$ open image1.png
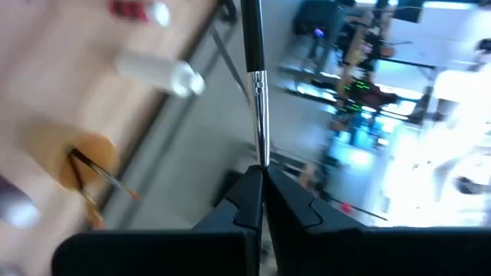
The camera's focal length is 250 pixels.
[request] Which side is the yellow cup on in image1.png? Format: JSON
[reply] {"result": "left"}
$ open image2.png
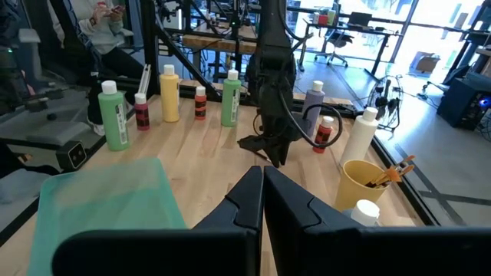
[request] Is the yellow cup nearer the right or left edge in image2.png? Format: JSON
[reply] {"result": "right"}
